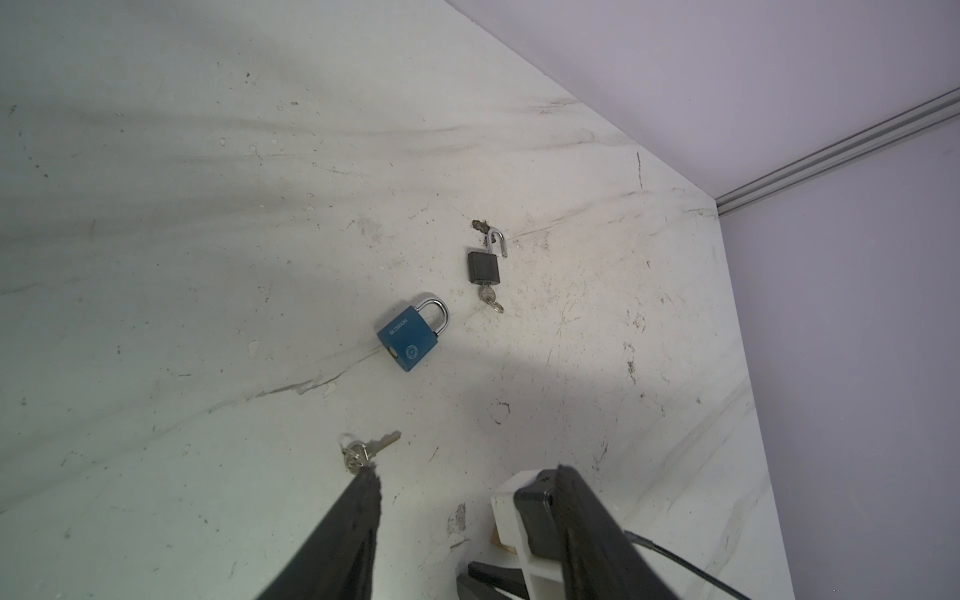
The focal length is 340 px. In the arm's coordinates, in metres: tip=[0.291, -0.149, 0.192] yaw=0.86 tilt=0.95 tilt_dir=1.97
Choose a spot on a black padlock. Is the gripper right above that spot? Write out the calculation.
Black padlock: pixel (483, 265)
Spot straight below the gripper: (333, 455)
Gap right in the picture: about 0.115 m
Gap up in the picture: about 0.156 m
Picture right, in the arm's axes = (cos(yaw), sin(yaw)) = (cos(0.86), sin(0.86)) = (0.652, 0.758)
Picture up, in the arm's axes = (-sin(yaw), cos(yaw)) = (-0.758, 0.652)
Move = gap right * picture right + gap up * picture up = 0.115 * (0.652, 0.758) + 0.156 * (-0.758, 0.652) = (-0.043, 0.189) m
Goal = tip + move = (0.291, -0.149) + (-0.043, 0.189) = (0.248, 0.040) m
Length of the move = sqrt((-0.043)^2 + 0.189^2) = 0.194 m
Lined up (within 0.02 m)? 0.194 >= 0.02, so no
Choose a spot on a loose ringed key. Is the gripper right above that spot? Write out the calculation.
Loose ringed key: pixel (364, 451)
Spot straight below the gripper: (333, 455)
Gap right in the picture: about 0.021 m
Gap up in the picture: about 0.002 m
Picture right, in the arm's axes = (cos(yaw), sin(yaw)) = (cos(0.86), sin(0.86)) = (0.652, 0.758)
Picture up, in the arm's axes = (-sin(yaw), cos(yaw)) = (-0.758, 0.652)
Move = gap right * picture right + gap up * picture up = 0.021 * (0.652, 0.758) + 0.002 * (-0.758, 0.652) = (0.012, 0.017) m
Goal = tip + move = (0.291, -0.149) + (0.012, 0.017) = (0.303, -0.132) m
Length of the move = sqrt(0.012^2 + 0.017^2) = 0.021 m
Lined up (within 0.02 m)? 0.021 >= 0.02, so no
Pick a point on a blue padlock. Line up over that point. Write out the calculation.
Blue padlock: pixel (410, 338)
Spot straight below the gripper: (333, 455)
Gap right in the picture: about 0.044 m
Gap up in the picture: about 0.079 m
Picture right, in the arm's axes = (cos(yaw), sin(yaw)) = (cos(0.86), sin(0.86)) = (0.652, 0.758)
Picture up, in the arm's axes = (-sin(yaw), cos(yaw)) = (-0.758, 0.652)
Move = gap right * picture right + gap up * picture up = 0.044 * (0.652, 0.758) + 0.079 * (-0.758, 0.652) = (-0.031, 0.085) m
Goal = tip + move = (0.291, -0.149) + (-0.031, 0.085) = (0.260, -0.064) m
Length of the move = sqrt((-0.031)^2 + 0.085^2) = 0.090 m
Lined up already (within 0.02 m)? 0.090 >= 0.02, so no
